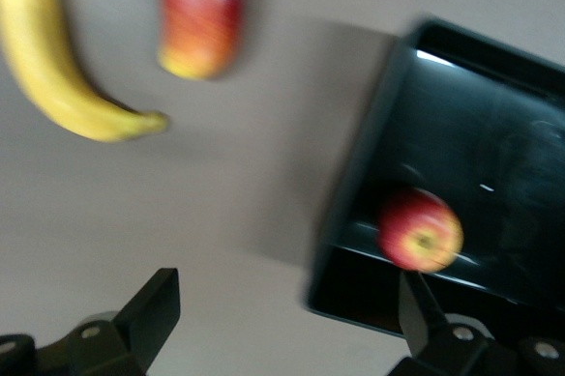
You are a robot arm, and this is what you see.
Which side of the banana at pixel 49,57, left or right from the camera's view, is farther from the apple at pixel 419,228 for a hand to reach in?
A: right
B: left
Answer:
B
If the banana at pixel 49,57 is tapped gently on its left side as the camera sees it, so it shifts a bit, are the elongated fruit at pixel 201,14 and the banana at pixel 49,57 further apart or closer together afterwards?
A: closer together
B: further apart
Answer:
A
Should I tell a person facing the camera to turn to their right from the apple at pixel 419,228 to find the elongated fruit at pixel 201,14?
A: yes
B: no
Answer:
A
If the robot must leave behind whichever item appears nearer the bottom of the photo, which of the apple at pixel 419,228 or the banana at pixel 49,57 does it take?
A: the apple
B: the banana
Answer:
B
